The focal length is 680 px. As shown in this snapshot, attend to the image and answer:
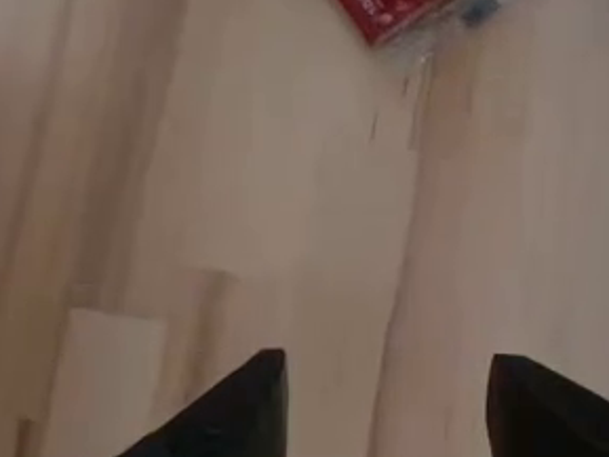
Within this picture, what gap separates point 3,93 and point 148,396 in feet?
0.477

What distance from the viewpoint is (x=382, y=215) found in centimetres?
29.4

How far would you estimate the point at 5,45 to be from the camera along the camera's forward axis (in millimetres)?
307

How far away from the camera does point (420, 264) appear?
291 millimetres

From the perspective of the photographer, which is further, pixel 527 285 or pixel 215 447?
pixel 527 285

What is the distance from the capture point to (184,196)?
0.975 ft

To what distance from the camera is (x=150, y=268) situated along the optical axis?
0.294m

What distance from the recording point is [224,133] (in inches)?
11.81

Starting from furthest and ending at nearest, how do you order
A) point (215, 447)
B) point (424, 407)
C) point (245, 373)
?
point (424, 407) > point (245, 373) > point (215, 447)

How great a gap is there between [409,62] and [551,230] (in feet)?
0.314

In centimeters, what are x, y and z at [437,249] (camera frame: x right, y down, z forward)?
(5.7, 0.9, 29.2)

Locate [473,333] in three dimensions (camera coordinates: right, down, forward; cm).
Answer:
(7.2, 4.5, 28.7)

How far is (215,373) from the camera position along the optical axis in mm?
289

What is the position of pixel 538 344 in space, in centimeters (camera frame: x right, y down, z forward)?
(10.1, 5.0, 28.6)

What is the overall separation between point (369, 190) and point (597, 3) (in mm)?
132

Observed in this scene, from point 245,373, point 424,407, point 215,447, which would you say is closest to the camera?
point 215,447

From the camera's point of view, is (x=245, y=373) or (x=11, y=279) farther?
(x=11, y=279)

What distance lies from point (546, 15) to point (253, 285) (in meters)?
0.175

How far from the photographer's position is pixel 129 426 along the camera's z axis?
0.942 ft

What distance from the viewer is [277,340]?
0.950 ft

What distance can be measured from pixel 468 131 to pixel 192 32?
128 millimetres

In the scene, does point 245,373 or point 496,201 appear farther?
point 496,201

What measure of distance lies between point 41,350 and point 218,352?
75 mm
